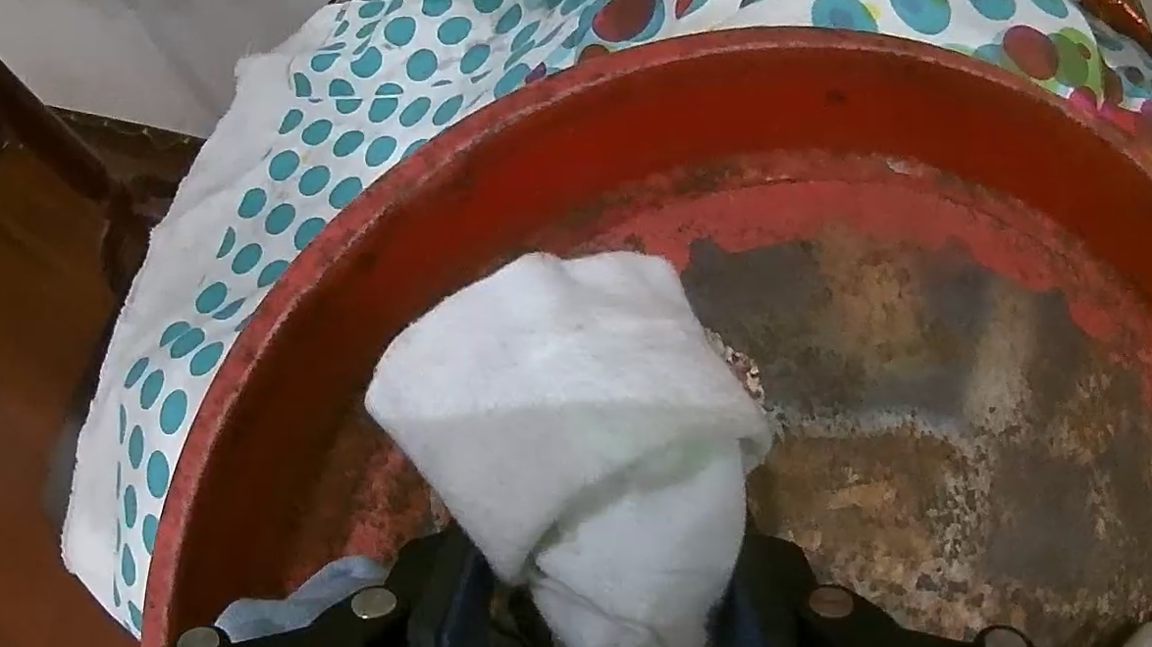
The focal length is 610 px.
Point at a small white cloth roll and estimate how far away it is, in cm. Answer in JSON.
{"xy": [566, 405], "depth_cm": 9.2}
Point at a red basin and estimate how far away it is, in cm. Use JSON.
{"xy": [267, 498], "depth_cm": 11.9}
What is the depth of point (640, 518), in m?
0.09
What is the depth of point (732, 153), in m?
0.16
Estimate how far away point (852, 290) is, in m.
0.15
